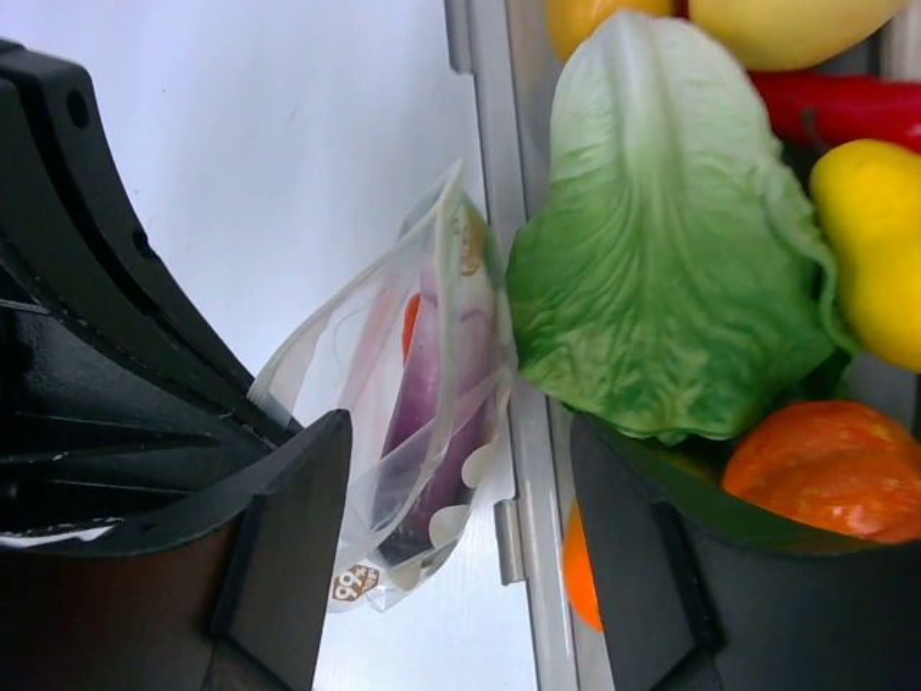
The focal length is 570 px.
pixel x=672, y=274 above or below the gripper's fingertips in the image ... above
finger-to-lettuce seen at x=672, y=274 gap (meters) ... 0.098
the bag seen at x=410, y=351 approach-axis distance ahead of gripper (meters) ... 0.033
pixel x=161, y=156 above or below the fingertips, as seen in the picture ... above
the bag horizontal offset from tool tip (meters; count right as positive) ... -0.015
